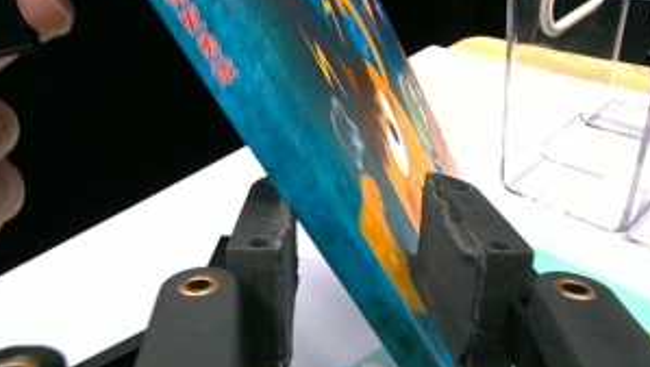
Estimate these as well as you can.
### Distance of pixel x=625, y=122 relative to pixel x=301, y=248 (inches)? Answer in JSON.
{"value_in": 10.1}

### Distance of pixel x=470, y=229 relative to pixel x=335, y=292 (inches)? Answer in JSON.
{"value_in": 8.2}

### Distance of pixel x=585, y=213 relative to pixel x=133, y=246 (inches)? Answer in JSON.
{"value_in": 12.4}

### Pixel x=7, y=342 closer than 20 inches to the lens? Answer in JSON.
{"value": true}

